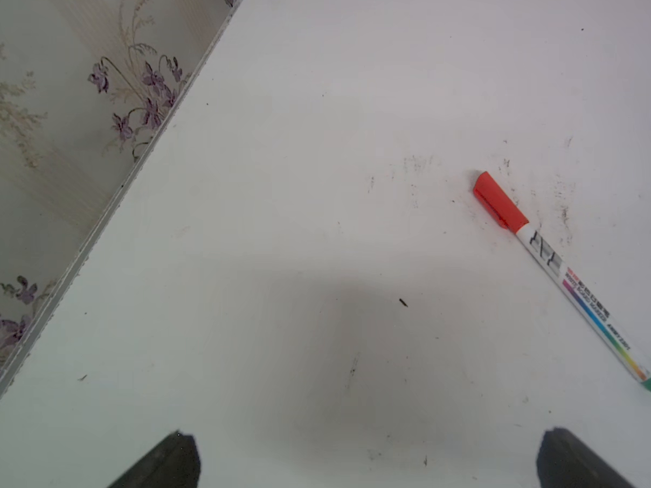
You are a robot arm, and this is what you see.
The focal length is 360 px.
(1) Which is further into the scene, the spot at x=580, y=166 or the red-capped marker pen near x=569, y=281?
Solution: the spot at x=580, y=166
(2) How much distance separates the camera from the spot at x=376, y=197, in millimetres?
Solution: 243mm
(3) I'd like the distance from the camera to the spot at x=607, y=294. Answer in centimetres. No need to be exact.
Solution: 19cm
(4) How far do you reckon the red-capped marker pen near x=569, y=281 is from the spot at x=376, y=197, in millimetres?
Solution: 125mm
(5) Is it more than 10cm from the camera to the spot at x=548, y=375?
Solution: yes
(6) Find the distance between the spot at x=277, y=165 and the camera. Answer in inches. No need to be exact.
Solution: 11in
